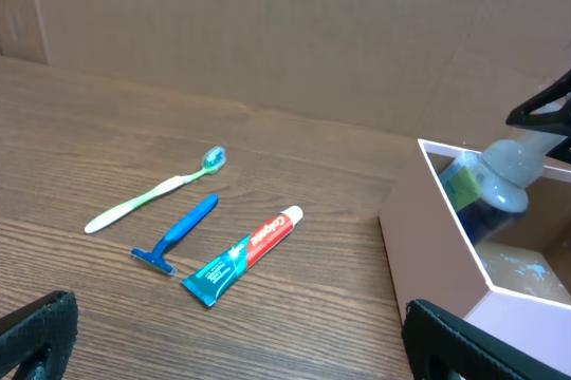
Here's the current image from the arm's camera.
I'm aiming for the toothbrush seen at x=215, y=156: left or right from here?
Left

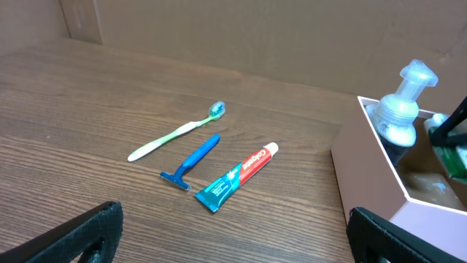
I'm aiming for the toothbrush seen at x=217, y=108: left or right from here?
Left

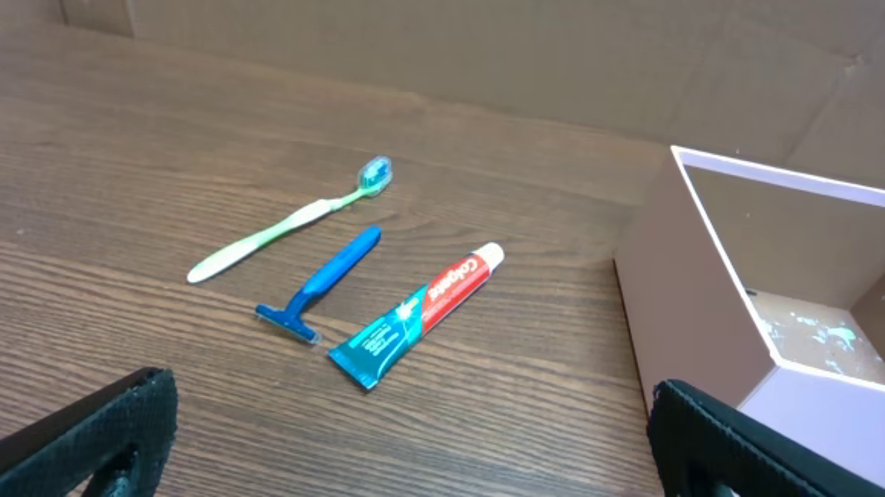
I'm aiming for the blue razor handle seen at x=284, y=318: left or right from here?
Left

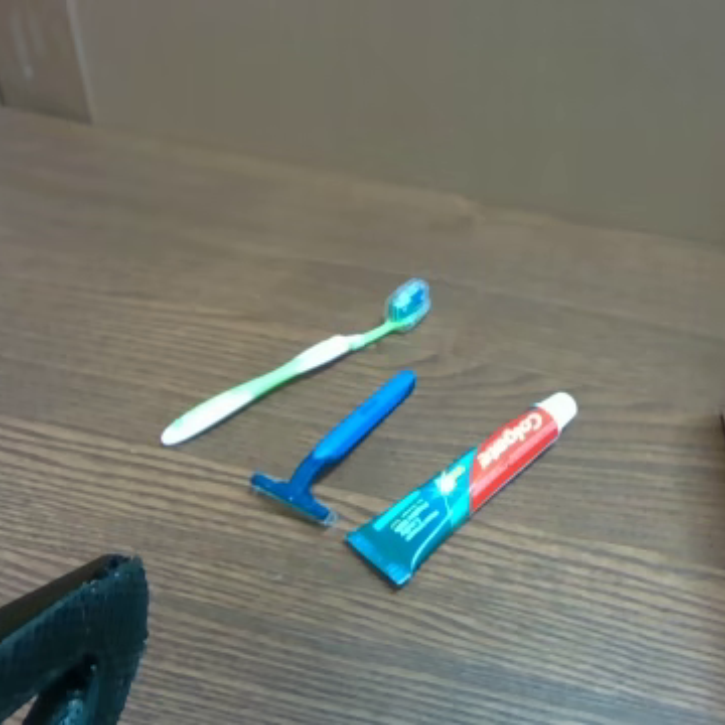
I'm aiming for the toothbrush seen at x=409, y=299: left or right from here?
Left

